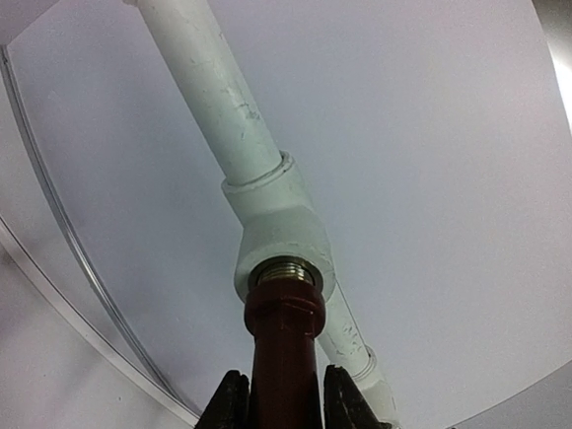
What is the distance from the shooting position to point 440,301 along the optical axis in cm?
56.5

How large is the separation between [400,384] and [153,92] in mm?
713

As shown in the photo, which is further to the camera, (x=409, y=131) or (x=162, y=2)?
(x=409, y=131)

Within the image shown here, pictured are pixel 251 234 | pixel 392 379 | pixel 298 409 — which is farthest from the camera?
pixel 392 379

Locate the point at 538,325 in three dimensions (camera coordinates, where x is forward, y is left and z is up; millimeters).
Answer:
(585, -564, -248)

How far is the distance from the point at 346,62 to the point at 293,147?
152 millimetres

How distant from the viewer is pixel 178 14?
0.341ft

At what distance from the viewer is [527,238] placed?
0.53 m

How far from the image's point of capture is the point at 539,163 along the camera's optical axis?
498mm

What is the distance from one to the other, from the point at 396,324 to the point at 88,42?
2.412ft

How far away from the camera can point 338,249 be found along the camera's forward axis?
0.54 metres

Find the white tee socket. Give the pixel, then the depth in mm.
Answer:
(277, 233), 128 mm

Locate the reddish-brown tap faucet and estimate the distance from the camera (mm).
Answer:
[284, 346], 92 mm

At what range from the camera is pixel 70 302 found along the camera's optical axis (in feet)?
1.46

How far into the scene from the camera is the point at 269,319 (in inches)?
4.05

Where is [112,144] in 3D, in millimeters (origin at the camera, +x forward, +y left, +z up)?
(499, 283, 114)

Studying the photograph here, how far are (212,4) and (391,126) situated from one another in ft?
1.09

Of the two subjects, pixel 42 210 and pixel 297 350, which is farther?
pixel 42 210

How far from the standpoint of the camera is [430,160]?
50.2 centimetres
